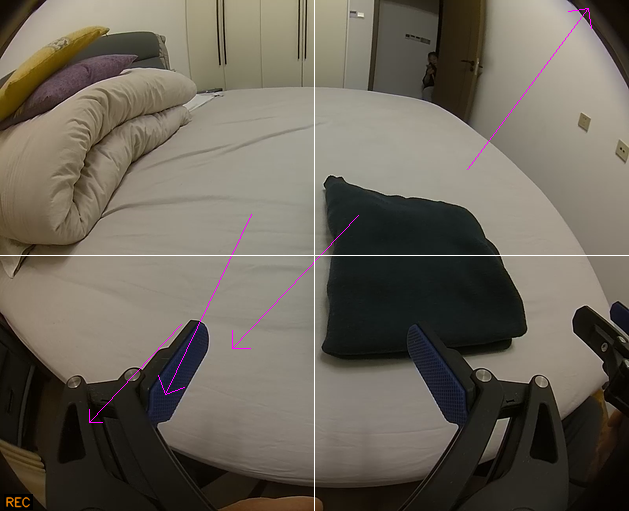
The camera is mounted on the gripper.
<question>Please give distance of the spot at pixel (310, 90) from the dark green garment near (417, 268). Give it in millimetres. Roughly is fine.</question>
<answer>About 1440 millimetres</answer>
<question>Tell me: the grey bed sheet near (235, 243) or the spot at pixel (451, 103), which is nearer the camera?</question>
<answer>The grey bed sheet near (235, 243)</answer>
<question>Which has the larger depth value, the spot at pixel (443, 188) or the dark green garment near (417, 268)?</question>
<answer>The spot at pixel (443, 188)</answer>
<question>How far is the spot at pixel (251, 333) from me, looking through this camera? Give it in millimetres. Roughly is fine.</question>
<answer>About 242 millimetres</answer>
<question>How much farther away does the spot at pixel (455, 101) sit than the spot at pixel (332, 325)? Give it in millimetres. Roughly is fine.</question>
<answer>About 1610 millimetres</answer>
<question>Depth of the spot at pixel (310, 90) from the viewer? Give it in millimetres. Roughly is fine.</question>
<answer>About 1255 millimetres</answer>
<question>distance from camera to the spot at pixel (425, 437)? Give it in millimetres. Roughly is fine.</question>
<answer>About 156 millimetres</answer>
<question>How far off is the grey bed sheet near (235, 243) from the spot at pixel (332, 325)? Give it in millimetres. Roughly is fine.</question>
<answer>About 187 millimetres</answer>
